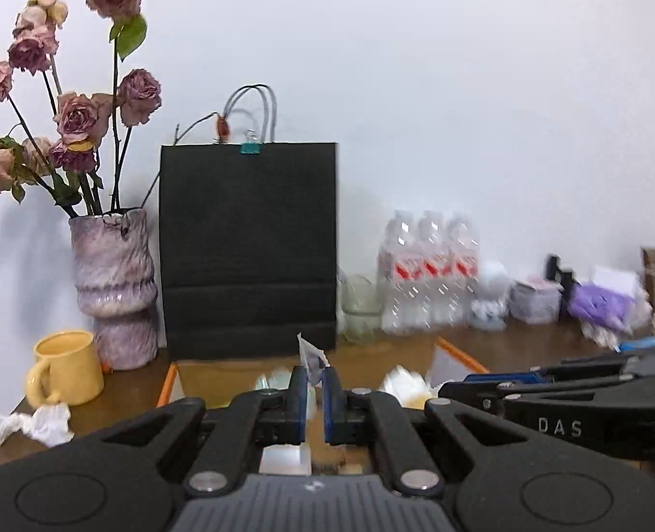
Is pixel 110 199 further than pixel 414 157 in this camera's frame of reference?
No

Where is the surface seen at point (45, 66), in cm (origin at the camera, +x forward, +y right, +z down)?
(27.0, -31.5, -23.5)

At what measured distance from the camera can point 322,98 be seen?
57.4cm

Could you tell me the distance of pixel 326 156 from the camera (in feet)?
1.589

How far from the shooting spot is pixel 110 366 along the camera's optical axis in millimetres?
464

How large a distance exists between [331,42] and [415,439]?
0.651m

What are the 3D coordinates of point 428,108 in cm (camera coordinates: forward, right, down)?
(62.0, 19.1, -29.8)

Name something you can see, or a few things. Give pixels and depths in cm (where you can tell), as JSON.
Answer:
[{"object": "crumpled tissue", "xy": [34, 422], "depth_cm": 28.6}, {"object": "yellow mug", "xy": [68, 369], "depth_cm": 35.6}, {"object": "glass jar", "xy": [361, 309]}, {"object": "thin clear packet", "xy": [312, 353]}, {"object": "black paper bag", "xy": [247, 248], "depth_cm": 48.5}, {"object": "orange-rimmed cardboard box", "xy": [458, 356], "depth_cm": 39.3}]

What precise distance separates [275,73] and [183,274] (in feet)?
1.192

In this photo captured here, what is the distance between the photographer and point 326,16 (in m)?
0.543

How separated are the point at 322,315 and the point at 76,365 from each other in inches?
13.80

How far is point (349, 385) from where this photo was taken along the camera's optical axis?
1.370 feet

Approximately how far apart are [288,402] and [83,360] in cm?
41.1

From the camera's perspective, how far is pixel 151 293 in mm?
488

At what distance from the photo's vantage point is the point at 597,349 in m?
0.536

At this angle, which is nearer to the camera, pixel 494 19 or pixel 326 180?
pixel 326 180

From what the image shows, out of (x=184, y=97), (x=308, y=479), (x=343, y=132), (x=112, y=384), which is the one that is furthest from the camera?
(x=343, y=132)

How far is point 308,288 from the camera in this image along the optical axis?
511 mm
